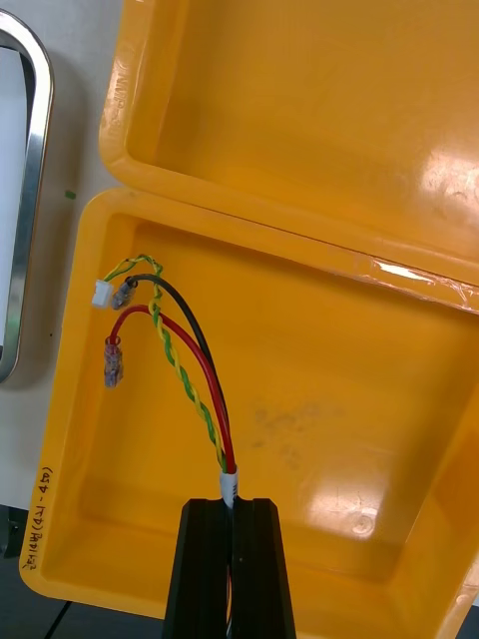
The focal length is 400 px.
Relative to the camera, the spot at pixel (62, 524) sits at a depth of 31.2 centimeters.
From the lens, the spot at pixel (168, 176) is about 22.5 centimeters away.
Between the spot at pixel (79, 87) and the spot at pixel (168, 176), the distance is 11.6 centimeters.
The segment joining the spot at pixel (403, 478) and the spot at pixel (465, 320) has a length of 14.9 centimeters.
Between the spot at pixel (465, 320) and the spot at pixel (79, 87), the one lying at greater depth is the spot at pixel (465, 320).
